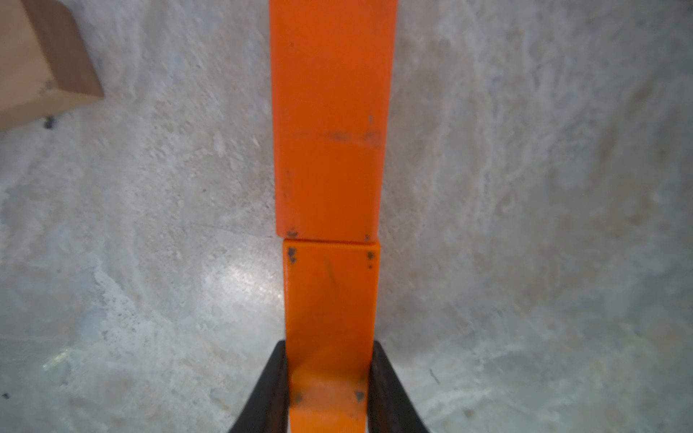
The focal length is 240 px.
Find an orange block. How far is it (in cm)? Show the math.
Pixel: (330, 272)
Edge pixels: (286, 336), (373, 336)
Span in the image = 373 - 286 = 87 px
True span ≈ 2.8 cm
Distance from the camera = focal length * true span / span in the image = 240 * 2.8 / 87 = 7.7 cm
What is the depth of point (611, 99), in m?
0.068
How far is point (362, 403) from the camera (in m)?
0.084
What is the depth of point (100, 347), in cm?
10.9
